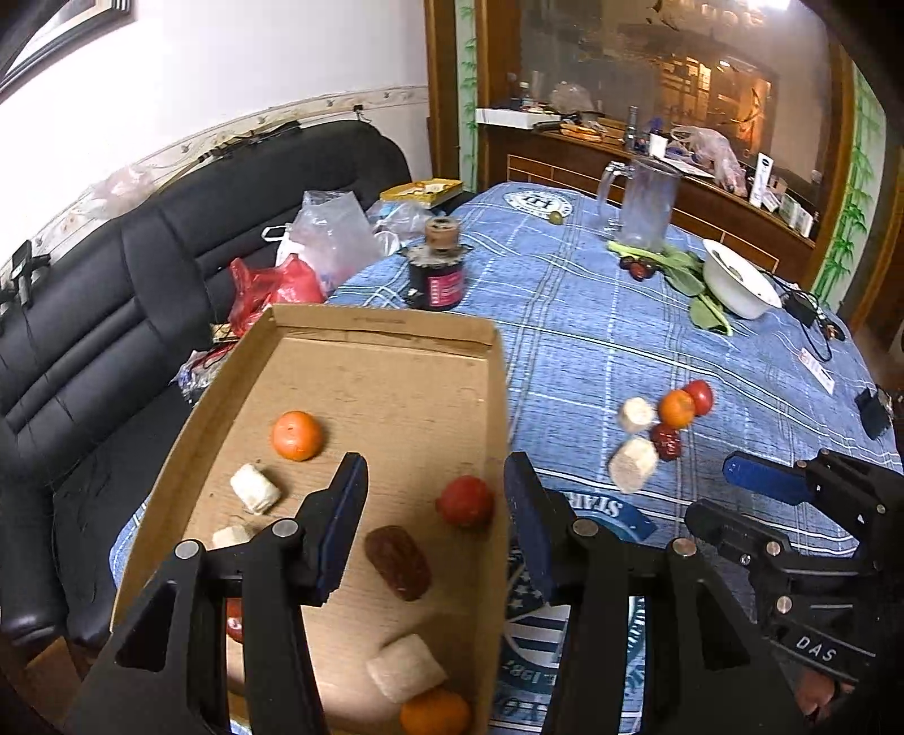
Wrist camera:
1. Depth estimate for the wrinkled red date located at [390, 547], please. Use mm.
162 mm.
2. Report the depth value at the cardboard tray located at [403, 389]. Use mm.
271 mm.
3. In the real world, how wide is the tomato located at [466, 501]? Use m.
Approximately 0.033 m.
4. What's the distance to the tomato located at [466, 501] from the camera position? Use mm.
That's 185 mm.
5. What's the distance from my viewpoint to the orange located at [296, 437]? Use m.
0.206 m.
